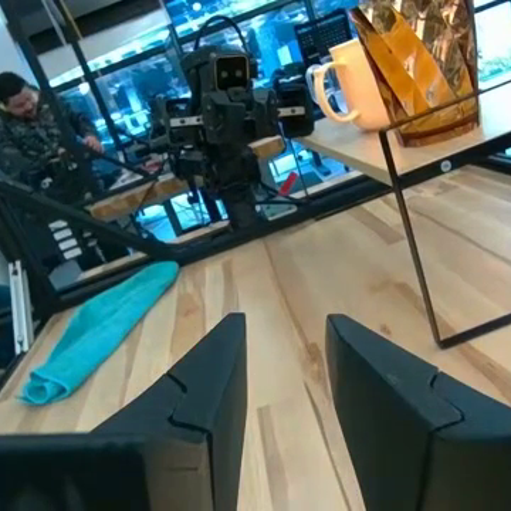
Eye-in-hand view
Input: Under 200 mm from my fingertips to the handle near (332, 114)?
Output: no
